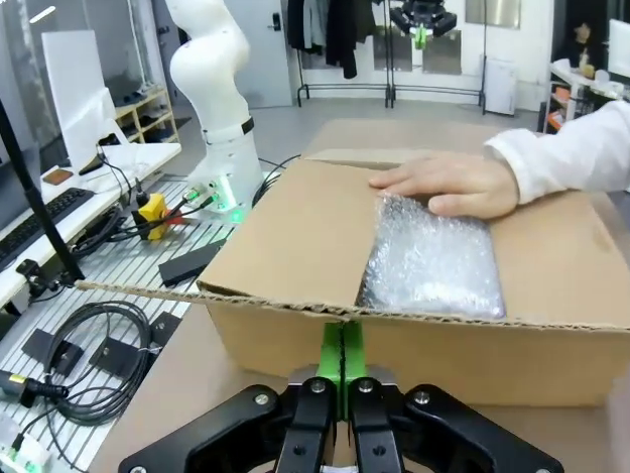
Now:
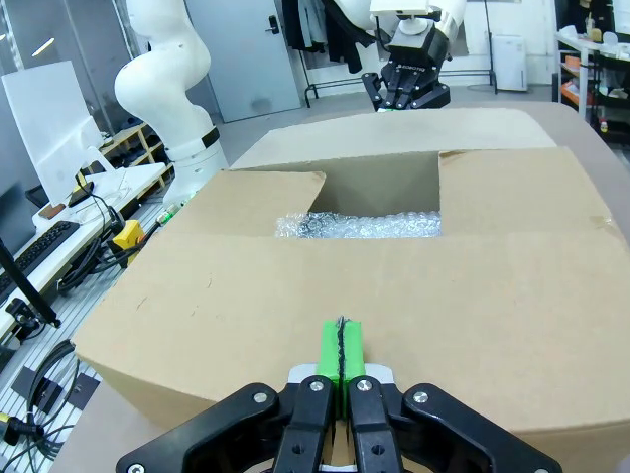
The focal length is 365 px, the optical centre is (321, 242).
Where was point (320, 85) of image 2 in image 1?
[313, 86]
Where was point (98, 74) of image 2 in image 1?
[104, 47]
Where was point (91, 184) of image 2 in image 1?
[102, 154]
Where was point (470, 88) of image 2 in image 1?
[459, 106]
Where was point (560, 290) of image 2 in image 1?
[574, 266]
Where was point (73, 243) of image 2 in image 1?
[88, 211]
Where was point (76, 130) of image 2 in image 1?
[96, 100]
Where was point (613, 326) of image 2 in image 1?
[607, 288]
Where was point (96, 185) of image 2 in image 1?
[107, 156]
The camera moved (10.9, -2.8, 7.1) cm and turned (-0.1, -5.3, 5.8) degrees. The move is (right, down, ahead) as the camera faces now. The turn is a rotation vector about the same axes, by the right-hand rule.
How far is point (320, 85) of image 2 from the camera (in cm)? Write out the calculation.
In image 1: (313, 86)
Lens distortion: too large to triangulate
Depth ≈ 393.7 cm
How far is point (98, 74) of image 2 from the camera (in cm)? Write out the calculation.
In image 1: (104, 47)
Lens distortion: too large to triangulate
Depth ≈ 254.3 cm
